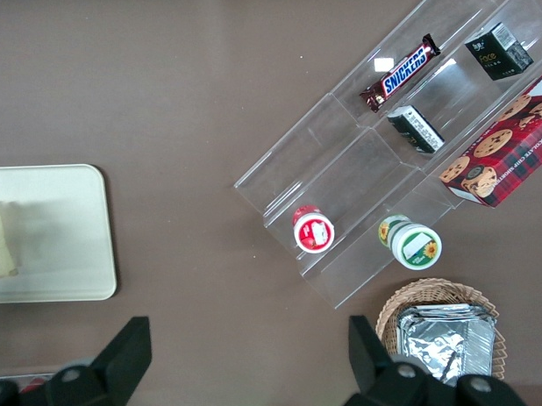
The distance from the camera to the spot at x=85, y=81 is 594 millimetres.
From the viewpoint of this photo, the spot at x=160, y=243 is 645 millimetres away.
In the real scene, the spot at x=196, y=94 and the spot at x=85, y=81 are separated by 188 millimetres, point to point.
Measured from the camera, the spot at x=117, y=83 is 592 millimetres away.
Going straight from the spot at x=160, y=243 to the spot at x=456, y=241 covers 537 millimetres.
As the crow flies, the spot at x=117, y=83 to the spot at x=288, y=310 is 505 millimetres.
The z-distance from the camera to the spot at x=456, y=241 is 623 millimetres.
The estimated depth of the spot at x=288, y=310 from the camera is 658 millimetres.
